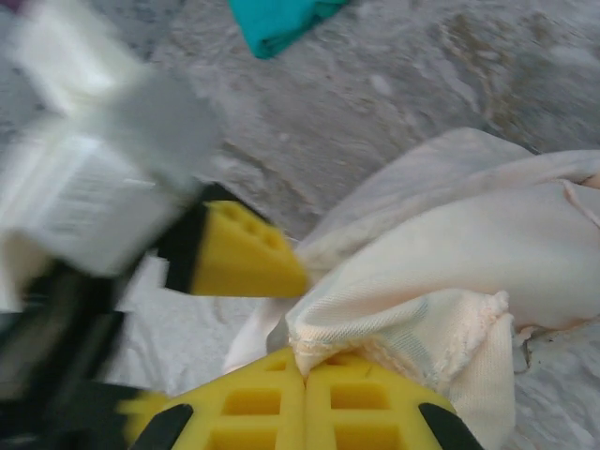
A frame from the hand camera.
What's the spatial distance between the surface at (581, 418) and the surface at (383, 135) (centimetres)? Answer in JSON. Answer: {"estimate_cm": 25.0}
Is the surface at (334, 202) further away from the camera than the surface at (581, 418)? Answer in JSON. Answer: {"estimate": true}
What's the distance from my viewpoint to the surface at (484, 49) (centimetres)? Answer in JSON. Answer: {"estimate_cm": 32.0}
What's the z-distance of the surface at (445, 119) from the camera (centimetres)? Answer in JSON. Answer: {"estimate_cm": 31.6}
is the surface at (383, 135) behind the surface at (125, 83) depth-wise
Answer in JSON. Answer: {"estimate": true}
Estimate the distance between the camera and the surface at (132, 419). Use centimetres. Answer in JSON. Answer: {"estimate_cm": 9.3}
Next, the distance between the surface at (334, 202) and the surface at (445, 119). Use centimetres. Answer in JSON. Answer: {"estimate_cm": 12.1}
